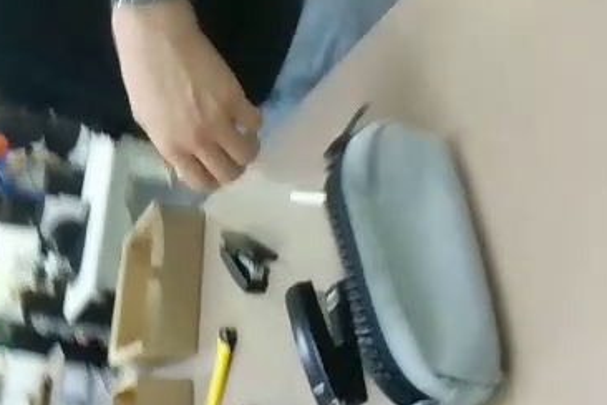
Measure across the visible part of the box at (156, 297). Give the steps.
True span ~ 24.4 cm
Opposite edges: (152, 361), (162, 204)
Span in the image = sqrt((162 - 152)**2 + (361 - 204)**2) = 157 px
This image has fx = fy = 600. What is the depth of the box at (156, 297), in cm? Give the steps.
Depth = focal length * true span / span in the image = 600 * 24.4 / 157 = 93.2 cm
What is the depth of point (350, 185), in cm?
38.7
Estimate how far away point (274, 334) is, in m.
0.664
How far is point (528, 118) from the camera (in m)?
0.354
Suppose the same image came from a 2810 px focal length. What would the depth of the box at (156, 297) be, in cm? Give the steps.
Depth = focal length * true span / span in the image = 2810 * 24.4 / 157 = 436.7 cm
